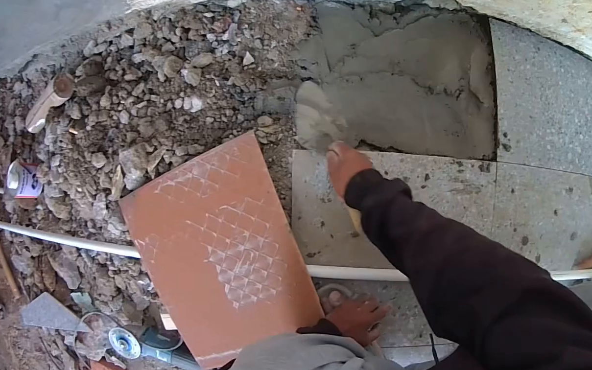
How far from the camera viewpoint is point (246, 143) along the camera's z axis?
50.2 centimetres

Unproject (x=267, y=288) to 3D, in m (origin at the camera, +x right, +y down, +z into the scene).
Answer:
(-0.052, 0.182, 0.510)

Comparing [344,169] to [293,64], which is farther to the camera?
[293,64]

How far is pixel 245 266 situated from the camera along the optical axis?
1.677 feet

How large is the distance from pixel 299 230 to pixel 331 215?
0.064 m

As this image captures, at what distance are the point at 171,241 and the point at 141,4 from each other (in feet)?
1.592

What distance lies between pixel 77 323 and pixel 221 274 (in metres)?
0.478

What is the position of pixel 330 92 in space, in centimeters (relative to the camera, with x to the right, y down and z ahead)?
(6.0, -16.8, 52.5)

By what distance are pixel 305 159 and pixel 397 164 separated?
16.4 cm

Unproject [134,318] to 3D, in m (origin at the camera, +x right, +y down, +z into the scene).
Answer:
(-0.397, 0.311, 0.602)

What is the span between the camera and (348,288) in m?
0.532

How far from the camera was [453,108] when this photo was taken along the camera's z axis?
50.3 centimetres

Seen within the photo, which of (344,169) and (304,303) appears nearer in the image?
(344,169)

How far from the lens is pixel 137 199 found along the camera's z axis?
51.9 centimetres

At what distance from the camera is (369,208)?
0.383 metres

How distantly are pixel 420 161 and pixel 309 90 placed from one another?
23.6 cm

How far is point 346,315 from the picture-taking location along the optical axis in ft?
1.557

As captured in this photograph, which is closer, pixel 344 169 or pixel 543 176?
pixel 344 169

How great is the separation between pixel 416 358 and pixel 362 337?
0.651 feet

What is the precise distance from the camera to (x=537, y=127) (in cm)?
47.3

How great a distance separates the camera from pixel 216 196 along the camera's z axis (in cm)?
50.8
